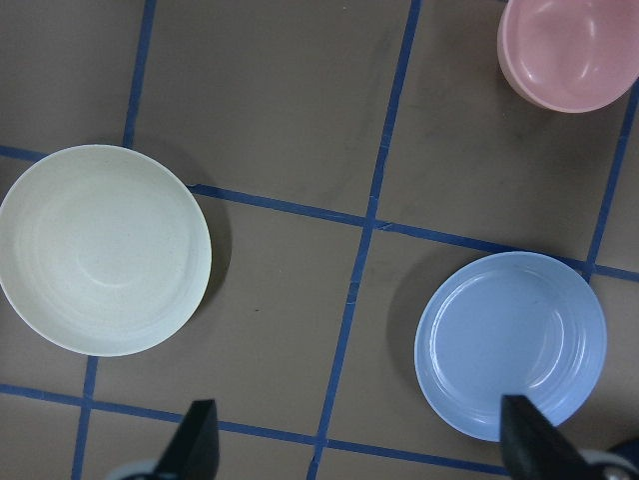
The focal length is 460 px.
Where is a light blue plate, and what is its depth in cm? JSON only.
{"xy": [509, 344], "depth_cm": 49.1}
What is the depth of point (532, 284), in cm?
48.2
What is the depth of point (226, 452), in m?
0.493
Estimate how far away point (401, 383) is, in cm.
49.4
